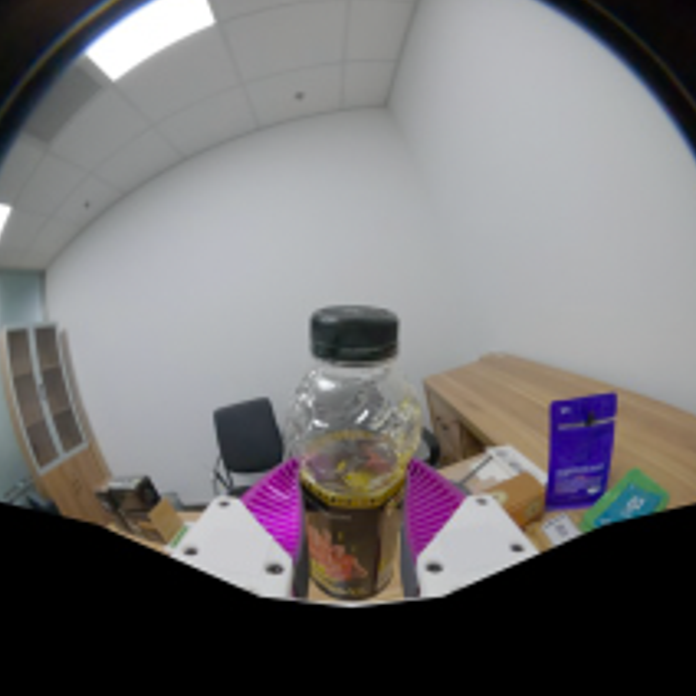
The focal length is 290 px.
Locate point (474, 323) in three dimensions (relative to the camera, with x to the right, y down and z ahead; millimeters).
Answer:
(749, -146, 1584)

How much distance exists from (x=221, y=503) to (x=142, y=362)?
210.4 cm

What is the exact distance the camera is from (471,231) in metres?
1.280

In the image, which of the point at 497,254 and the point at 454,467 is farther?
the point at 497,254

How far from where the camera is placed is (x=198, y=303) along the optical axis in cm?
162.8

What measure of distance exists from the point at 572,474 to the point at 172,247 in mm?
2184

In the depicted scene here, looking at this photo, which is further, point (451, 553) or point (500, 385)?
point (500, 385)

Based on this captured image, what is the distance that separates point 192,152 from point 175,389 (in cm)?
171.6

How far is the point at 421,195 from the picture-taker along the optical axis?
5.269 ft

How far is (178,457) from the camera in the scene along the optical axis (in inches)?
67.75

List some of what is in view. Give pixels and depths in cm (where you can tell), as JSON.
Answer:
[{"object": "purple box", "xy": [579, 448], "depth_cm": 30.3}, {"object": "dark office chair", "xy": [247, 435], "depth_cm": 145.0}, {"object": "wooden desk", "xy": [510, 402], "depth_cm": 79.0}, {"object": "clear glass jar-like bottle", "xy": [352, 441]}]

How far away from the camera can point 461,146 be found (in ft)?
3.332

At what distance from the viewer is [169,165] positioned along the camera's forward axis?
4.901 feet

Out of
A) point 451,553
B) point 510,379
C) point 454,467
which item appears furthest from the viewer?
point 510,379

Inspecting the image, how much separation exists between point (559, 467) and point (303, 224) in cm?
169.1

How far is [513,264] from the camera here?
1.027m

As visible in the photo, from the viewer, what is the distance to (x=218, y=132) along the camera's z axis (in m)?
1.383

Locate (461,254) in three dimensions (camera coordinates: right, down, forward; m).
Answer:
(0.641, -0.531, 1.479)
